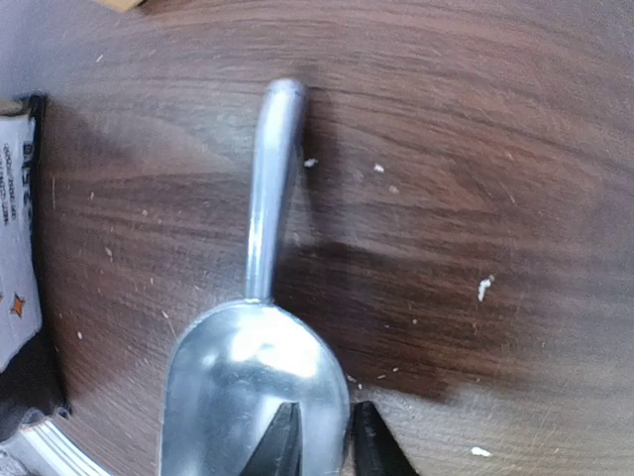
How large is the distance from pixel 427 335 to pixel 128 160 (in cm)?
13.9

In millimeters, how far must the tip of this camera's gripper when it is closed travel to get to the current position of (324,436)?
8

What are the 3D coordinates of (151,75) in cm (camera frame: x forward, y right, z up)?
(11.9, -7.3, 6.8)

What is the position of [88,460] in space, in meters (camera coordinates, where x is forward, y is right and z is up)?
(0.211, -0.218, -0.210)

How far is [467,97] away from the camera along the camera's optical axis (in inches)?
3.40

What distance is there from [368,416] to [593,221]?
3.45 inches

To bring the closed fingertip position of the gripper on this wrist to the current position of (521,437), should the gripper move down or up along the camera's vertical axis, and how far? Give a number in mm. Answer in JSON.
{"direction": "down", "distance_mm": 21}

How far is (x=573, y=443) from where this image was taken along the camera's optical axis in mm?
88

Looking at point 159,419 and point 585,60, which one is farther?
point 159,419

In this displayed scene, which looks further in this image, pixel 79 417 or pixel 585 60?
pixel 79 417

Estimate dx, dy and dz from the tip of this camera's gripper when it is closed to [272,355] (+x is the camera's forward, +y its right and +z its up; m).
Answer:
(0.009, -0.017, 0.017)

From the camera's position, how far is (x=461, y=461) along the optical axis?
0.104m

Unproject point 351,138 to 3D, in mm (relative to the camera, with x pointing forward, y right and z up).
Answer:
(99, 9, 30)

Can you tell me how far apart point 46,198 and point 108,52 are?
99 mm

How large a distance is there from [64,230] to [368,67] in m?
0.180

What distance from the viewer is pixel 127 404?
0.531ft

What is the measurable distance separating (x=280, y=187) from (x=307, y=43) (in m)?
0.049

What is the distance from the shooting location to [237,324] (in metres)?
0.101

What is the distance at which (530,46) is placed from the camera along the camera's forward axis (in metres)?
0.077

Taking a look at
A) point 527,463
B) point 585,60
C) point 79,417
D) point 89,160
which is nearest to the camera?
point 585,60

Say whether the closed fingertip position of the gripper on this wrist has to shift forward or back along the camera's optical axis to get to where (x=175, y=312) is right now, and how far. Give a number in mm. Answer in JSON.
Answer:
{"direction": "forward", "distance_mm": 41}

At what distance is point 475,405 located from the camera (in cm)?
9.9

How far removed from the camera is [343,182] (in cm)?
10.2

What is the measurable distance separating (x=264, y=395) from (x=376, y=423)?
4.5cm

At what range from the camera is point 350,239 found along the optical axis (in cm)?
10.4

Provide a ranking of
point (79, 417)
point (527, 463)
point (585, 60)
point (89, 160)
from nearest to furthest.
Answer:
point (585, 60) < point (527, 463) < point (89, 160) < point (79, 417)

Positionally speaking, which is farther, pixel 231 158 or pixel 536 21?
pixel 231 158
